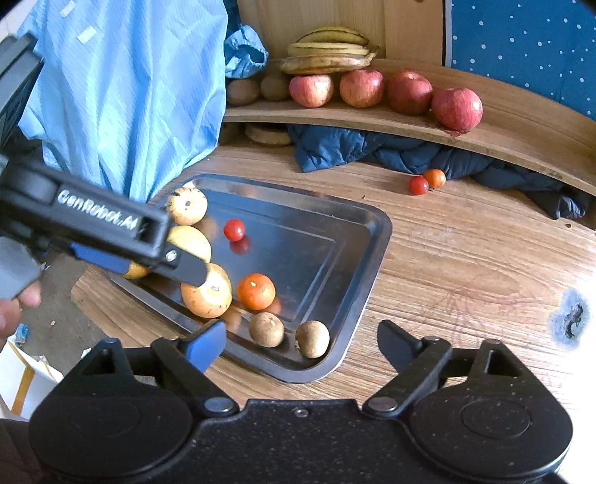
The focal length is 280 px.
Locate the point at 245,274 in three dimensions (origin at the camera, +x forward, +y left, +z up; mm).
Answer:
(274, 52, -32)

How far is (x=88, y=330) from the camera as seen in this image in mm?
1090

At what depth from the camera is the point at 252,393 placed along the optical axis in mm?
191

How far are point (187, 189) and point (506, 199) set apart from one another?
41.4cm

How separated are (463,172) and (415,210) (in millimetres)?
102

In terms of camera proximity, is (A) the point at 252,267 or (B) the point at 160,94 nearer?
(A) the point at 252,267

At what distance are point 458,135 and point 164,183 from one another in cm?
43.9

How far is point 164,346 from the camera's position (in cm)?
8.0

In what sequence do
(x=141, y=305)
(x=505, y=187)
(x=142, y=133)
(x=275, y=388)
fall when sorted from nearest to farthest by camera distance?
(x=275, y=388), (x=141, y=305), (x=505, y=187), (x=142, y=133)

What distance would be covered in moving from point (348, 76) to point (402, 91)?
7.9 centimetres

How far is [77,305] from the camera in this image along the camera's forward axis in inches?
10.64

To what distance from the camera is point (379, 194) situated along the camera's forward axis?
331 mm

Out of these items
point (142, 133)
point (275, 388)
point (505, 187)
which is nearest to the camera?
point (275, 388)

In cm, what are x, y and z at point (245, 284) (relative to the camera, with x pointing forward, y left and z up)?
(23.5, 4.5, -3.6)

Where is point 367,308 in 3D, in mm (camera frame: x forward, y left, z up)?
(230, -60, -57)

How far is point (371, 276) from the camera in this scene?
9.29 inches

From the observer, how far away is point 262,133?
0.441 metres

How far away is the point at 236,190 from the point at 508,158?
361mm

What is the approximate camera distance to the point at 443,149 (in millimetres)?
322

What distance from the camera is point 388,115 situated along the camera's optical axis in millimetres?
344

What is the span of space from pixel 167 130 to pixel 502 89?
52.8cm

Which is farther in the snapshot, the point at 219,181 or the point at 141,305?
the point at 219,181

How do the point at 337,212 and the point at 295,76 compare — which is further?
the point at 295,76
